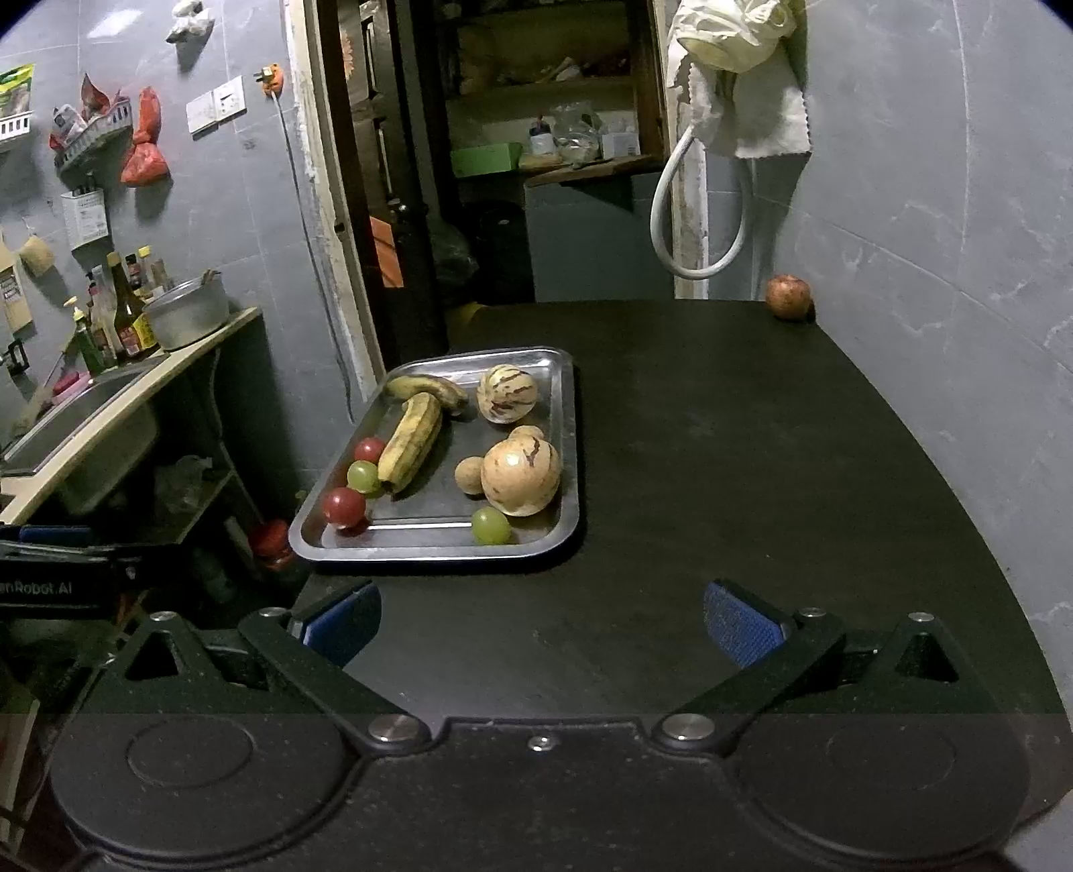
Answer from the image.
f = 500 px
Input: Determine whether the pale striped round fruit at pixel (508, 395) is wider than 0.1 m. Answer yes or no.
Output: No.
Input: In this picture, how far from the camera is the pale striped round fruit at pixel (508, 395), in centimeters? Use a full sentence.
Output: From where the picture was taken, the pale striped round fruit at pixel (508, 395) is about 41.0 cm away.
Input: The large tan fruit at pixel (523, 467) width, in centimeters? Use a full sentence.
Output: To grasp the large tan fruit at pixel (523, 467), the gripper must open about 5.1 cm.
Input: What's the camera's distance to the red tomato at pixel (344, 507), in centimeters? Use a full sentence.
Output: In this image, the depth of the red tomato at pixel (344, 507) is roughly 33.1 cm.
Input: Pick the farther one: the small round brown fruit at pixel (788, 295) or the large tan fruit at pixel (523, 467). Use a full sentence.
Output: Of the small round brown fruit at pixel (788, 295) and the large tan fruit at pixel (523, 467), the one sitting further away is the small round brown fruit.
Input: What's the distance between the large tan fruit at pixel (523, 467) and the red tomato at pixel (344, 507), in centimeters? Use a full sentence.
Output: The estimated distance from the red tomato at pixel (344, 507) to the large tan fruit at pixel (523, 467) is 13.2 cm.
